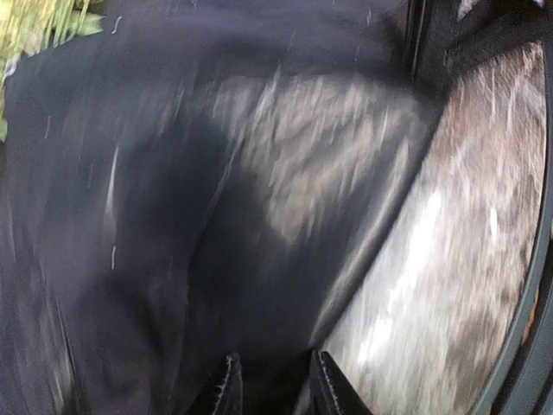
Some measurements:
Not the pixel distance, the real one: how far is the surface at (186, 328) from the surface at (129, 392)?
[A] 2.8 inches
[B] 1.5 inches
[B]
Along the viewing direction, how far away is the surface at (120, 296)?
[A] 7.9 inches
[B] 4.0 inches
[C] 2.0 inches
[B]
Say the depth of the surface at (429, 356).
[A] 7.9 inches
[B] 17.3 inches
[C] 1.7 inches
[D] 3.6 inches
[D]
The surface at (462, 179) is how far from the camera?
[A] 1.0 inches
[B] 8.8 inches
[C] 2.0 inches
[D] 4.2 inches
[D]
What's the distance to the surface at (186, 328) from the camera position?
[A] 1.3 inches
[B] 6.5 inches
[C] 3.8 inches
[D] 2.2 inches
[C]
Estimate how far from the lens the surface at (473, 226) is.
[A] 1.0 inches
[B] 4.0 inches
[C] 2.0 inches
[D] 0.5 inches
[B]
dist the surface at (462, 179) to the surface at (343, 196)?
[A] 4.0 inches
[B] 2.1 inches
[B]
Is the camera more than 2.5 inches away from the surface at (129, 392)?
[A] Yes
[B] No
[A]
